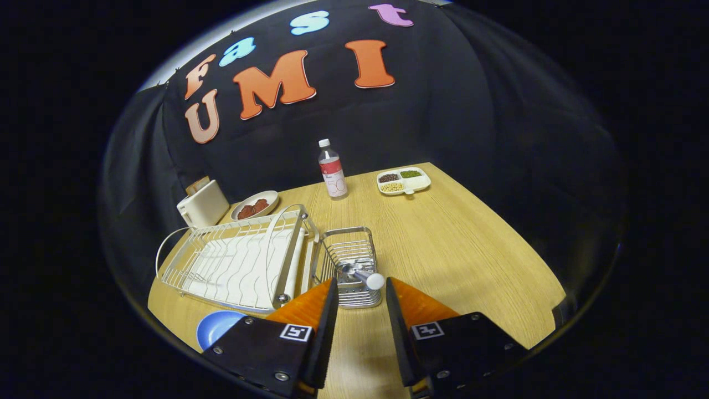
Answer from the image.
**Question:** depth from camera for the point at x=431, y=318
[A] 3.9 centimetres
[B] 2.0 centimetres
[C] 7.6 centimetres
[D] 14.9 centimetres
**Answer:** C

**Question:** Tell me the distance between the camera and the point at x=317, y=169.
[A] 8.7 centimetres
[B] 34.9 centimetres
[C] 69.8 centimetres
[D] 17.4 centimetres
**Answer:** C

**Question:** From where this photo was taken, how far away is the point at x=407, y=290?
[A] 11.4 centimetres
[B] 16.6 centimetres
**Answer:** A

**Question:** Find the depth of the point at x=260, y=282.
[A] 6.3 centimetres
[B] 26.4 centimetres
[C] 12.9 centimetres
[D] 54.0 centimetres
**Answer:** B

**Question:** In this picture, how far from the camera is the point at x=341, y=209?
[A] 46.1 centimetres
[B] 70.9 centimetres
**Answer:** A

